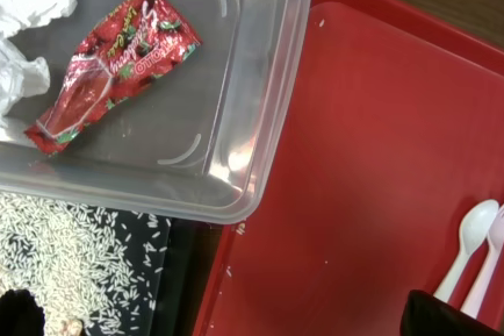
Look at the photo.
1. what length is the red snack wrapper
Measure in centimeters. Roughly is fine. Don't use digits.
thirteen centimetres
2. Across, is the red snack wrapper bigger than 5.7 centimetres? Write 1 for yes and 0 for no.
0
3. In this picture, how far from the camera is the red snack wrapper, in centimeters? Roughly is fine. Don't use digits.
twenty-six centimetres
